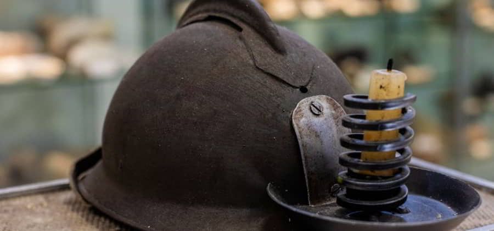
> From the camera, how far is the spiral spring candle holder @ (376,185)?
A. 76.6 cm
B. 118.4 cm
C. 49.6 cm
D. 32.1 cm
A. 76.6 cm
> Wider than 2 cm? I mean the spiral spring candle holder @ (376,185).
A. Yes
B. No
A. Yes
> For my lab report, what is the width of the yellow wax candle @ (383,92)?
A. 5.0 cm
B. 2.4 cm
B. 2.4 cm
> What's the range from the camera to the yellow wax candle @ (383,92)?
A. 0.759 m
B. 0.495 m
A. 0.759 m
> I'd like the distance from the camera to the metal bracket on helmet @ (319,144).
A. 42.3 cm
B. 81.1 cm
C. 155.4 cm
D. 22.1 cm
B. 81.1 cm
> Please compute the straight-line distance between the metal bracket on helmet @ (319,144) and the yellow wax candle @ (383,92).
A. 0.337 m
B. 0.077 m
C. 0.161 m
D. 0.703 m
B. 0.077 m
